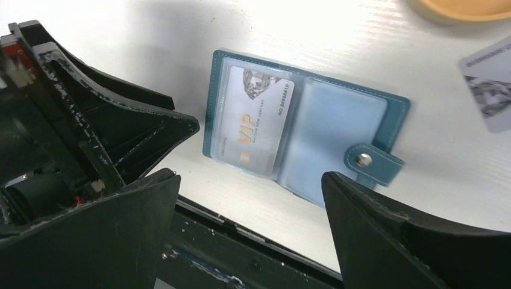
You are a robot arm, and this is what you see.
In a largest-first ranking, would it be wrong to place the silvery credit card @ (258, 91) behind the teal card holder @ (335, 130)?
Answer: No
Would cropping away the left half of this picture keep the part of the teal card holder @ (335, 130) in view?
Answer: Yes
